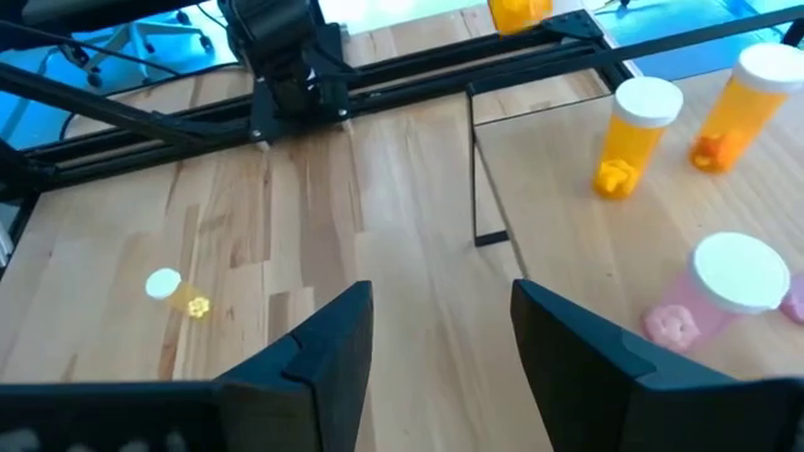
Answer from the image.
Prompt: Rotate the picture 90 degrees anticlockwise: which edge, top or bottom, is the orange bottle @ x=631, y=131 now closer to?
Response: Top

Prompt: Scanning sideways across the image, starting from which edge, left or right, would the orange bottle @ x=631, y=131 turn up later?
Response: Left

